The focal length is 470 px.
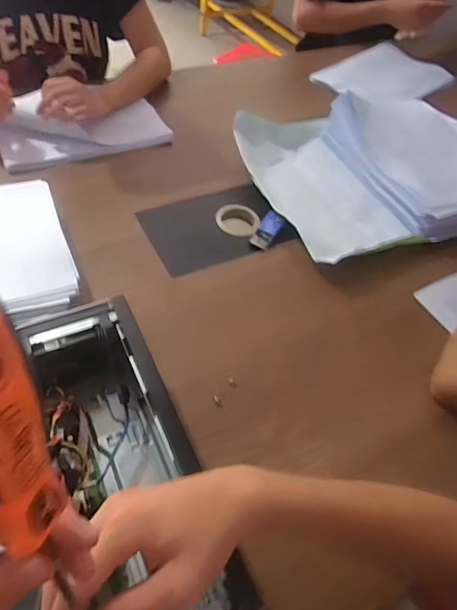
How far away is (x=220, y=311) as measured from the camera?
0.625m

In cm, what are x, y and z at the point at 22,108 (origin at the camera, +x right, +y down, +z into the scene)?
(-34.8, -33.2, 75.9)

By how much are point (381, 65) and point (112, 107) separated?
0.697 m

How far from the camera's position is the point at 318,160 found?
0.929 meters

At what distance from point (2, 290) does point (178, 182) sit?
359 mm

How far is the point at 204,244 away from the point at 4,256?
28.7 centimetres

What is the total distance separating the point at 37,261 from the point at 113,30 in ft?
2.136

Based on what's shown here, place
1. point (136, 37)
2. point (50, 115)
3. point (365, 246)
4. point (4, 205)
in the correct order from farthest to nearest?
point (136, 37)
point (50, 115)
point (365, 246)
point (4, 205)

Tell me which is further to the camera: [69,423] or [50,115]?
[50,115]

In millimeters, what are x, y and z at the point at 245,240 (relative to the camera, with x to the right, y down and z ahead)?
(26, -102, 725)

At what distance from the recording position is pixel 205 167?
2.690 ft

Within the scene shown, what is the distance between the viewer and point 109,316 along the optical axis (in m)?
0.496

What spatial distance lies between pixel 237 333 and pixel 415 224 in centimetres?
37.4

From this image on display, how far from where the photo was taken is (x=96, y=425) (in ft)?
1.683

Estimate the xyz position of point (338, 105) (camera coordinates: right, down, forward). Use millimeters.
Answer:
(211, -385, 886)

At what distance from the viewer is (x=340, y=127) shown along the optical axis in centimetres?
88.3

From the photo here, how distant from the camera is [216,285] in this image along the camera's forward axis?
649mm

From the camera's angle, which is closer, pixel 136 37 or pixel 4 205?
pixel 4 205

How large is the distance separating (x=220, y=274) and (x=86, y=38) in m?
0.656

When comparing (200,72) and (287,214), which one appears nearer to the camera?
(287,214)

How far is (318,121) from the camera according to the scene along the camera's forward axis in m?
0.938

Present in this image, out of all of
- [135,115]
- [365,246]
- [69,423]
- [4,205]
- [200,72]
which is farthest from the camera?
[200,72]

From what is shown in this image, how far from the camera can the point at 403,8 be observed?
4.041 ft
